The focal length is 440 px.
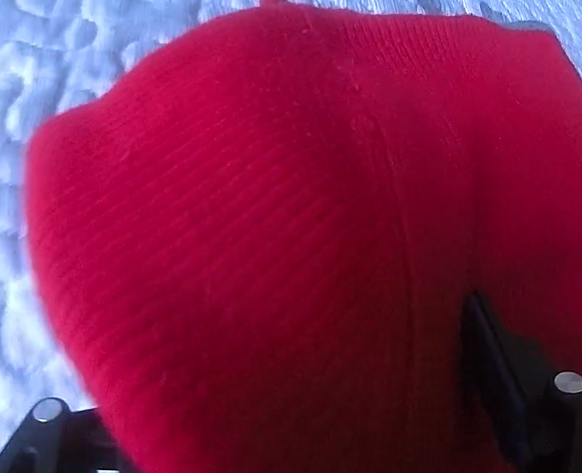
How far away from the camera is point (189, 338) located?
8.2 cm

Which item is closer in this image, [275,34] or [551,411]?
[551,411]

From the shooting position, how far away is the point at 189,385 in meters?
0.08

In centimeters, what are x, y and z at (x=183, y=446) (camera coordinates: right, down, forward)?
(-2.1, 3.9, 7.3)

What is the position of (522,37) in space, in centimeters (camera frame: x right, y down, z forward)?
(12.6, -10.9, 19.6)

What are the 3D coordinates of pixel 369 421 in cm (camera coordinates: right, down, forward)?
(1.6, 4.1, 8.9)

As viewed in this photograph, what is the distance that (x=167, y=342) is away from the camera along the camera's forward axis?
0.08m

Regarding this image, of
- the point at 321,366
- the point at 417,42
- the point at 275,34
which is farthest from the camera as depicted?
the point at 417,42

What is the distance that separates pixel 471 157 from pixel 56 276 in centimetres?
13.2

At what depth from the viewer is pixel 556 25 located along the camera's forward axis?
26.0 cm

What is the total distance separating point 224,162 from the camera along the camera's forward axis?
3.91 inches

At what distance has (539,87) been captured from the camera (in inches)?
6.98

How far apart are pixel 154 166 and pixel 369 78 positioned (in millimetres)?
76

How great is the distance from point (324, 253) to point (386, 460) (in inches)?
2.01

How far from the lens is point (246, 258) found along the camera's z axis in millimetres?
91

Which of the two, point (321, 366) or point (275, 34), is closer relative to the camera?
point (321, 366)

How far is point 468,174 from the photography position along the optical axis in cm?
13.6

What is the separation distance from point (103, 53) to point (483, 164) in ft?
0.48

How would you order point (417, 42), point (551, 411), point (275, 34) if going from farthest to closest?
point (417, 42)
point (275, 34)
point (551, 411)

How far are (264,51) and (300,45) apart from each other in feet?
0.05

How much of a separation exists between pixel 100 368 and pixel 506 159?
0.15m

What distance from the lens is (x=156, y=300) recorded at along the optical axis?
84 millimetres

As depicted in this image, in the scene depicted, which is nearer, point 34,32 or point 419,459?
point 419,459
